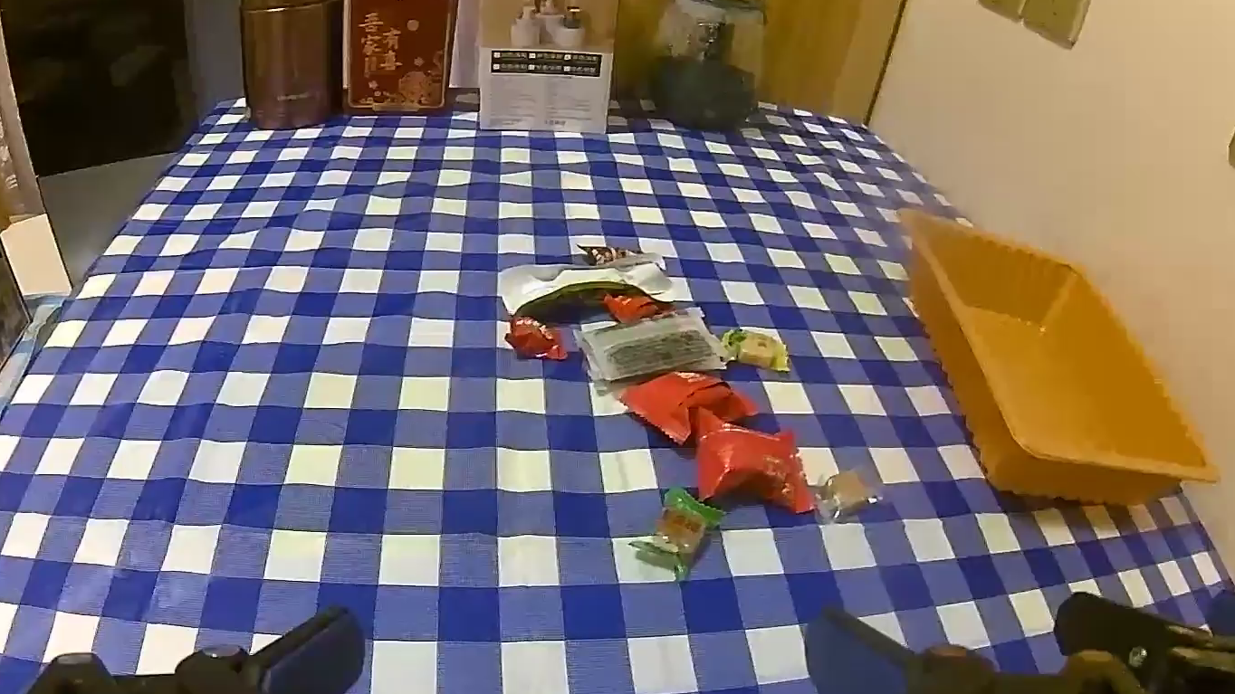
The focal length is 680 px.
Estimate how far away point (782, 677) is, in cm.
28.2
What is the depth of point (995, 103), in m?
0.578
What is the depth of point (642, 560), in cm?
31.9
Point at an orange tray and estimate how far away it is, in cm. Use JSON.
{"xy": [1064, 403], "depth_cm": 44.8}
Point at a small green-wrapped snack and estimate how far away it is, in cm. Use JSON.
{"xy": [682, 525], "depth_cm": 31.7}
